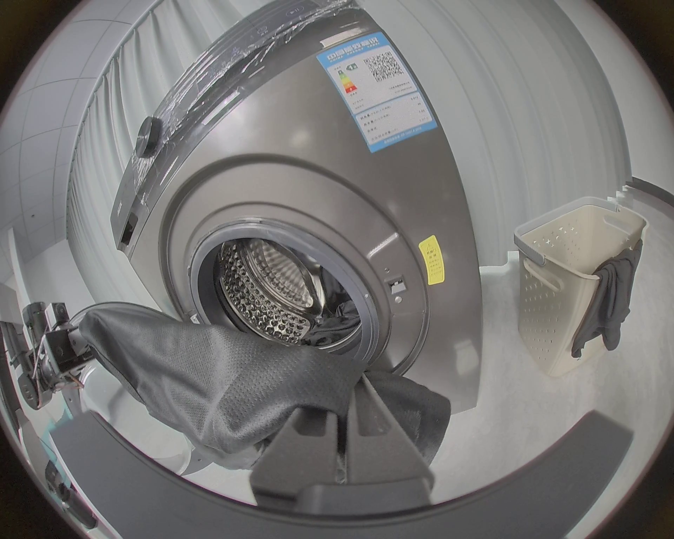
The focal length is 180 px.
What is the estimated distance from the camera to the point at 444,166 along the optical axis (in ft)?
0.45

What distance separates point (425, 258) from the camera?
177 mm

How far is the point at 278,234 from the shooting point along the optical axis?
0.19 metres

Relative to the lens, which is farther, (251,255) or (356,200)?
(251,255)

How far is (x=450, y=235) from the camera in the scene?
163 mm

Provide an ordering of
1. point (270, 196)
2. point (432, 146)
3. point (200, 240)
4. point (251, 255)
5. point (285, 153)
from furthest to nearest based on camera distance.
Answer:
point (251, 255) → point (200, 240) → point (270, 196) → point (285, 153) → point (432, 146)

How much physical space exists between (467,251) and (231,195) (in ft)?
0.89

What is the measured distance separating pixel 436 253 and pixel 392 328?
0.12m

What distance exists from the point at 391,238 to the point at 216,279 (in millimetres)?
321

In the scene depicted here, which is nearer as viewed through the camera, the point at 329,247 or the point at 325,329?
the point at 329,247

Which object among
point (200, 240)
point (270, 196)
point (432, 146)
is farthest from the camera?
point (200, 240)

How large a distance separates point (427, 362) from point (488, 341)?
0.42 meters

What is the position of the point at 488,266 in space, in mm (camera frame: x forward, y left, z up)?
(713, -717, 18)

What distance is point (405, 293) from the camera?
207 millimetres

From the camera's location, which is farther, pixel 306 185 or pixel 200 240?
pixel 200 240

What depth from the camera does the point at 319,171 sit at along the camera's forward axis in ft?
0.52

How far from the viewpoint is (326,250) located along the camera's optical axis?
0.20 m

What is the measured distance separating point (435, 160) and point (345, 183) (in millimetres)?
85

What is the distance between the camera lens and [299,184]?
17.0 cm

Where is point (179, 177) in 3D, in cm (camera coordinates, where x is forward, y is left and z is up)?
(16.7, 19.7, 11.6)

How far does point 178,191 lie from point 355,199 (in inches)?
8.89

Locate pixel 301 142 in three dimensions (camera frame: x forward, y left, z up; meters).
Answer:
(0.144, 0.033, 0.117)

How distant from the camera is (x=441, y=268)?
0.589 feet
